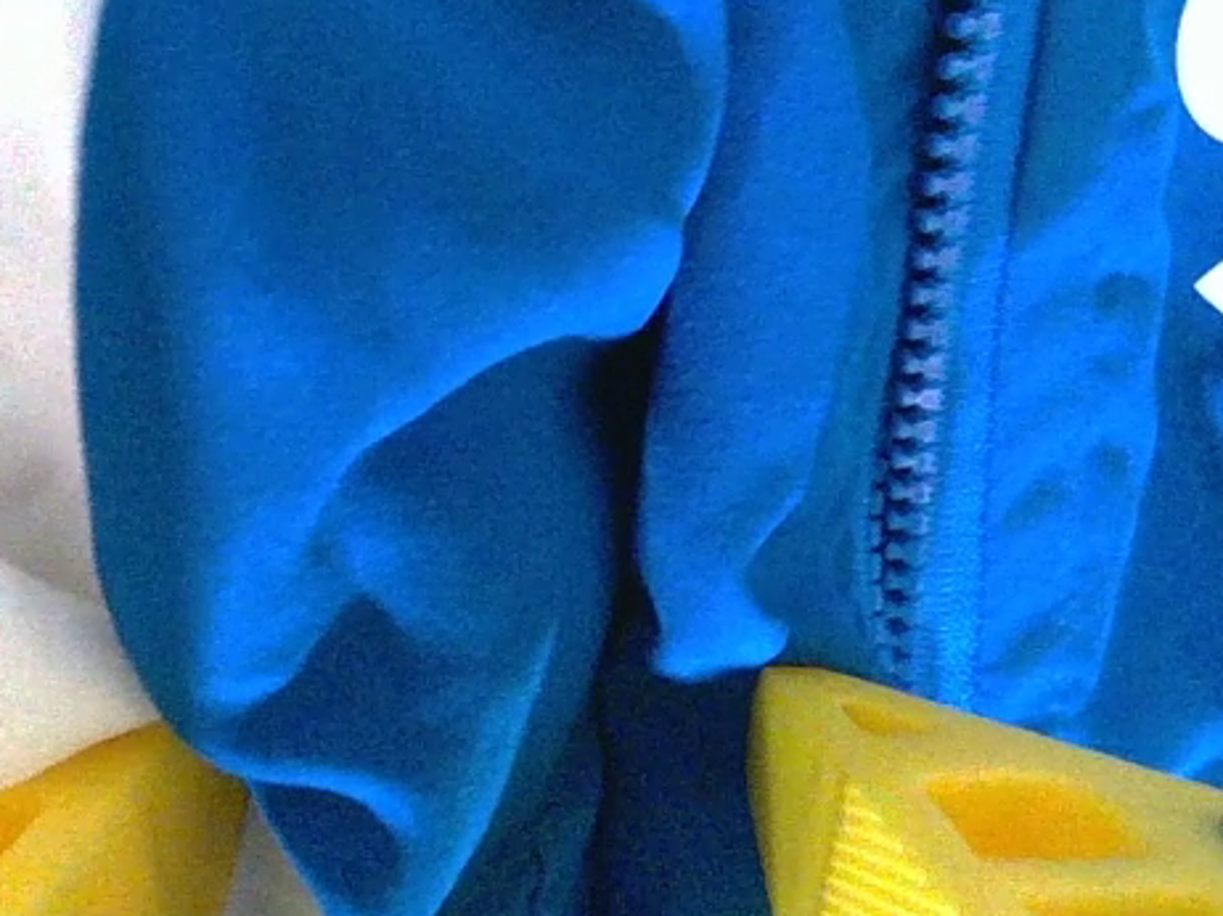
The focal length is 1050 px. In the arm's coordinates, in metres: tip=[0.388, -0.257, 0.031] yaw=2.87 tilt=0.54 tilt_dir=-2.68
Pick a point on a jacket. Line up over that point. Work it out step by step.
Jacket: at (419, 231)
Going straight down, the gripper lands at: (487, 722)
Offset right in the picture ≈ -0.013 m
Offset up in the picture ≈ 0.044 m
Picture right, in the arm's axes = (cos(yaw), sin(yaw)) = (cos(2.87), sin(2.87)) = (-0.963, 0.268)
Picture up, in the arm's axes = (-sin(yaw), cos(yaw)) = (-0.268, -0.963)
Move = offset right × picture right + offset up × picture up = -0.013 × (-0.963, 0.268) + 0.044 × (-0.268, -0.963) = (0.001, -0.046) m
New position = tip + move = (0.388, -0.257) + (0.001, -0.046) = (0.389, -0.303) m
Distance to move = √(0.001² + (-0.046)²) = 0.046 m
Lined up before the move (within 0.02 m)? 0.046 ≥ 0.02, so no
